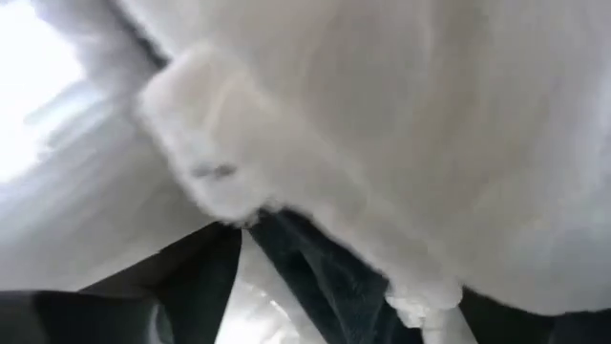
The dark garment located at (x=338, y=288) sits 2.6 cm from the gripper's fingertips.
